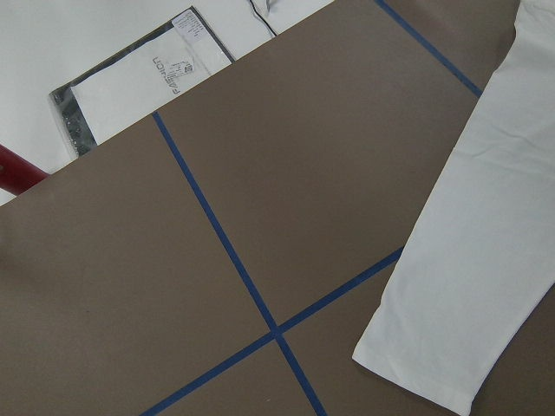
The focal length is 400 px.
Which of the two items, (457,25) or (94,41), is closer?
(457,25)

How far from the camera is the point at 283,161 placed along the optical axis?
1.885 ft

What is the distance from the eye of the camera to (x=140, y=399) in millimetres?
493

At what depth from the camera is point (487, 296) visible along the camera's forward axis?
459 millimetres

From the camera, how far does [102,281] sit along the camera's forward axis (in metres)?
0.561

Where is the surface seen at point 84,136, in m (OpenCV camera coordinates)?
(-0.381, -0.146, 0.794)

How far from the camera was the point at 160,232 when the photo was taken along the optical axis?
1.872ft

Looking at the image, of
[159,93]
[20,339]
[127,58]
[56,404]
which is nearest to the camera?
[56,404]

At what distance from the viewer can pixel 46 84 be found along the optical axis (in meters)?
0.868

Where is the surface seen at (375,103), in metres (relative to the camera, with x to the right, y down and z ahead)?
(0.139, -0.154, 0.580)

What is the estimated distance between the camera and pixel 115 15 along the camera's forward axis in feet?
2.960

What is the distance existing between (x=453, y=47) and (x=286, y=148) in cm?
28.6

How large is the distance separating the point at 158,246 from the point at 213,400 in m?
0.215

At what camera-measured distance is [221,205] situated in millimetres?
568

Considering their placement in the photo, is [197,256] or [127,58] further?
[127,58]

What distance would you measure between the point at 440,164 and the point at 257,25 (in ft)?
1.619

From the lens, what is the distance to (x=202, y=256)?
545mm

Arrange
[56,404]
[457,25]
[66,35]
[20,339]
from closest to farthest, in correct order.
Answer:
[56,404] < [20,339] < [457,25] < [66,35]

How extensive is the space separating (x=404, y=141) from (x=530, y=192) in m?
0.164

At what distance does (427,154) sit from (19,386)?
2.035 feet

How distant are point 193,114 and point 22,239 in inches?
12.66

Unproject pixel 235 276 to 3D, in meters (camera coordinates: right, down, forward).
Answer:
(-0.055, 0.086, 0.526)

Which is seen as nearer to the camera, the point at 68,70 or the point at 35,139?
the point at 35,139
